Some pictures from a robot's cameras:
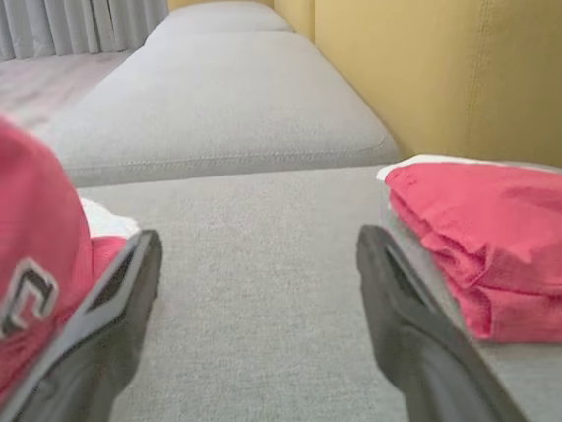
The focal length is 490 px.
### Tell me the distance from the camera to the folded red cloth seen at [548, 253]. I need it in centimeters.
27.3 cm

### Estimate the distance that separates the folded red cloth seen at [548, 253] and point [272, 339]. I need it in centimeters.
15.8 cm

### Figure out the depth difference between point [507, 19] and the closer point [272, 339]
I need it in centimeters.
30.8 cm

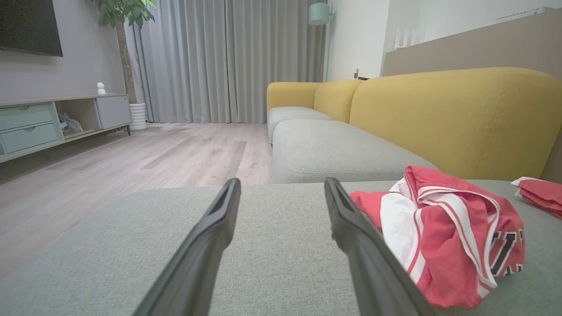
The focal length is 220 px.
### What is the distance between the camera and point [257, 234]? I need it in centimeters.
30.8 cm

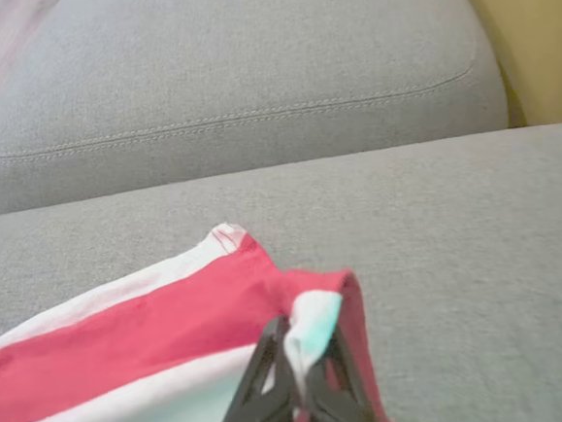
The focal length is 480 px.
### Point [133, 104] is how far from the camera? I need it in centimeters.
48.9 cm

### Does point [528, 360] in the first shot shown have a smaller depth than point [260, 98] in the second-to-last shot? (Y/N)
Y

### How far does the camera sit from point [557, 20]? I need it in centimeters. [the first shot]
56.8 cm

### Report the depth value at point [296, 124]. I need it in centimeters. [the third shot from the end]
69.0 cm

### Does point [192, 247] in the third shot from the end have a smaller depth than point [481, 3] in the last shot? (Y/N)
Y

